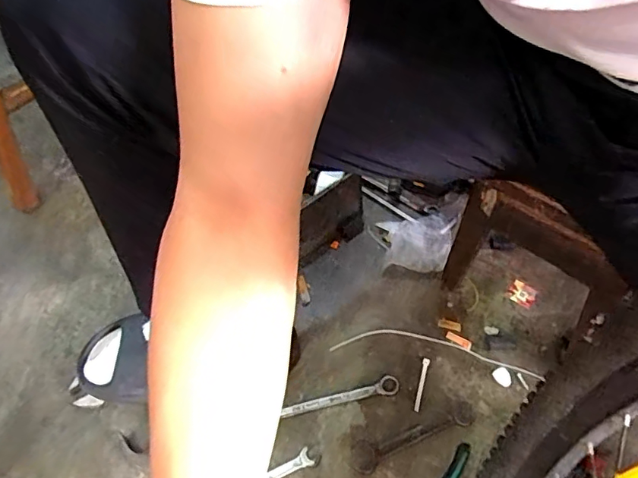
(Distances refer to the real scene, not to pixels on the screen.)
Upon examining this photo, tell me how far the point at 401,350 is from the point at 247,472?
0.436 metres

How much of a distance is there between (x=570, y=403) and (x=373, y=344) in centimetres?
34.0

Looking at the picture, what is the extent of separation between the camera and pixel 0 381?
0.687 meters

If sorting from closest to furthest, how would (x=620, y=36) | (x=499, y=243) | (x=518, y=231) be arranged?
(x=620, y=36), (x=518, y=231), (x=499, y=243)

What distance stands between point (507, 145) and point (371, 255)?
422 millimetres

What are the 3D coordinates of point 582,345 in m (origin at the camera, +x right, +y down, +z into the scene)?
(0.203, 0.082, 0.381)

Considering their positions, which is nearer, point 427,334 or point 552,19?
point 552,19

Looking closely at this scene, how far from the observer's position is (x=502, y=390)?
645 millimetres

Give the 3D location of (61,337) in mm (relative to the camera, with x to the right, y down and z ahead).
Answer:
(-380, 145, 730)

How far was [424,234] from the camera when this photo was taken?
0.782 metres

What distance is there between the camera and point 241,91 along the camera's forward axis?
260 millimetres

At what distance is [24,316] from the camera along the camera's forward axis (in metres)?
0.756

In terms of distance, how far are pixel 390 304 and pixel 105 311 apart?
17.09 inches

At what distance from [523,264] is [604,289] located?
0.787 ft

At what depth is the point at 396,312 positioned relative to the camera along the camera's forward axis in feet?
2.399

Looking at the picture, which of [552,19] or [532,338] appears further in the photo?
[532,338]

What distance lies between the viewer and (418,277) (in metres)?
0.768

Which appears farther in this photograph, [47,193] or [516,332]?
[47,193]

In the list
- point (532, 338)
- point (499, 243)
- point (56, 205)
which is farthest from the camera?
point (56, 205)

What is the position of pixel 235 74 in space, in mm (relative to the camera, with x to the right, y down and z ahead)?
(-44, -86, 257)

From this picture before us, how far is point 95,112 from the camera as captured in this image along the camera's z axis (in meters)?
0.314

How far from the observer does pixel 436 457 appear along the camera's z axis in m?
0.593

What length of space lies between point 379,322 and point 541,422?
0.332m
